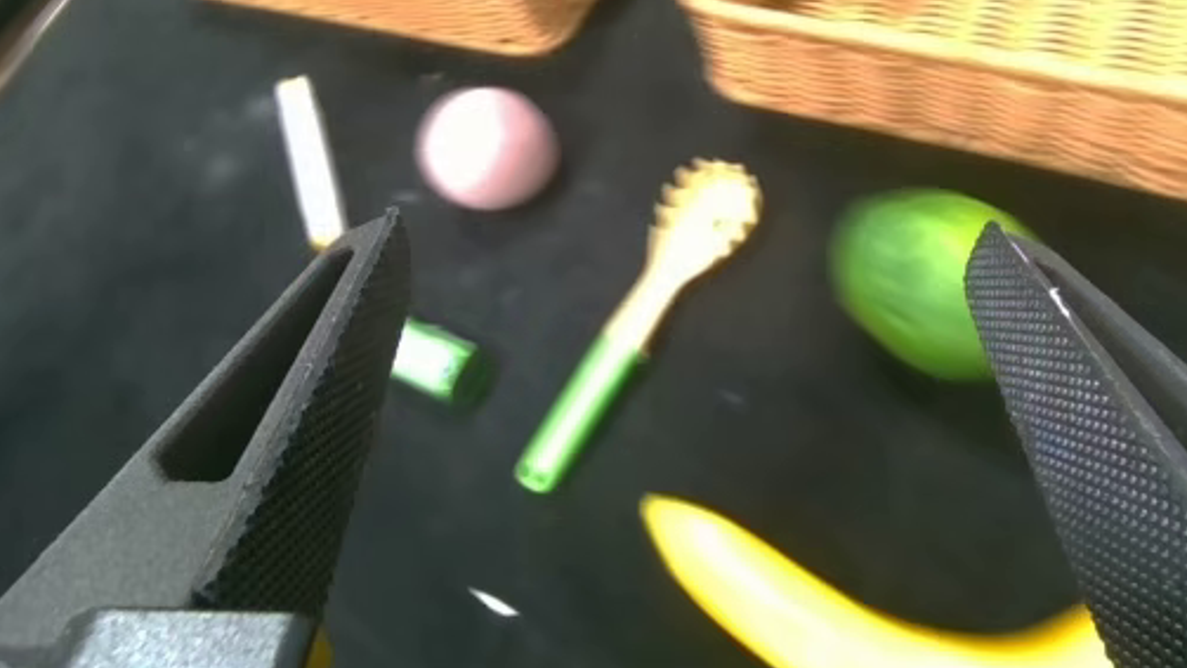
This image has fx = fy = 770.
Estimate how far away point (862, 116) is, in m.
0.358
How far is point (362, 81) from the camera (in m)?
0.518
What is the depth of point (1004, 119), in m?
0.312
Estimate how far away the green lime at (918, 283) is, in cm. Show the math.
Actual span: about 6.3 cm
Edges: (897, 355), (945, 192)
Span in the image = sqrt((945 - 897)^2 + (355 - 192)^2) = 170 px
Depth = focal length * actual span / span in the image = 770 * 6.3 / 170 = 28.5 cm
